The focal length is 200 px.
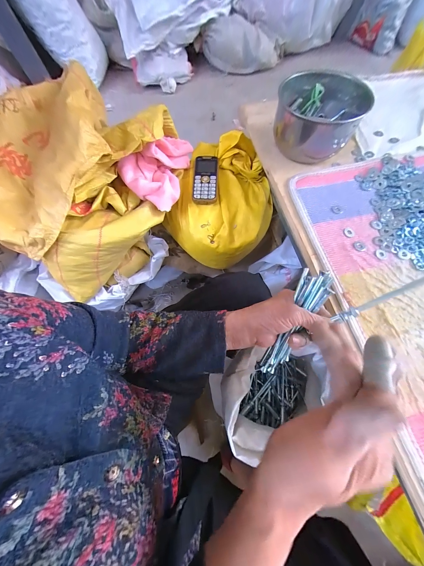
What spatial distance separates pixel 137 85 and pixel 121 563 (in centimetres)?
208.5

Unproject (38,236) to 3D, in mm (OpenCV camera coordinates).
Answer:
(-321, -86, 369)

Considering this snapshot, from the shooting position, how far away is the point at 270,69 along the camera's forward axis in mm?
1937

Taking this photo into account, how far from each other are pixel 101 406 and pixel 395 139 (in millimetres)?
750

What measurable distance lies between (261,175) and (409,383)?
0.50m

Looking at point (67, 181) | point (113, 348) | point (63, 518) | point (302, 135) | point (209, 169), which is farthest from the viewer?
point (209, 169)

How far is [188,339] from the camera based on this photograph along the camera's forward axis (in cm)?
29.3

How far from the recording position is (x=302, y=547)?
372 millimetres

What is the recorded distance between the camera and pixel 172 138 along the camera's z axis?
18.88 inches

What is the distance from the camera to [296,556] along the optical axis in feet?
1.19

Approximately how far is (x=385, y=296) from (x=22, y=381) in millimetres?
384

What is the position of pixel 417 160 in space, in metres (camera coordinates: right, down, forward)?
(0.436, -0.261, 0.424)

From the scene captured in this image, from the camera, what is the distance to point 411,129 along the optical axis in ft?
1.52

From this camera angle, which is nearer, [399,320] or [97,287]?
[399,320]

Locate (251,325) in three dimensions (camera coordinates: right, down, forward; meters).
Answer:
(0.054, 0.058, 0.273)

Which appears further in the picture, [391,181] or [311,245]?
[391,181]

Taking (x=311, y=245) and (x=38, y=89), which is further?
(x=38, y=89)

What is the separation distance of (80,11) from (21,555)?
167.5 centimetres

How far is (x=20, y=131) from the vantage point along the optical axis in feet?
1.38

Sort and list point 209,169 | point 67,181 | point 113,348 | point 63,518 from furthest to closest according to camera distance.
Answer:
point 209,169 > point 67,181 > point 113,348 > point 63,518

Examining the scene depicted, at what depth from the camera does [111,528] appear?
164mm

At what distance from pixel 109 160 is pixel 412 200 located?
1.861 feet

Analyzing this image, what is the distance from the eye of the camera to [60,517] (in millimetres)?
145
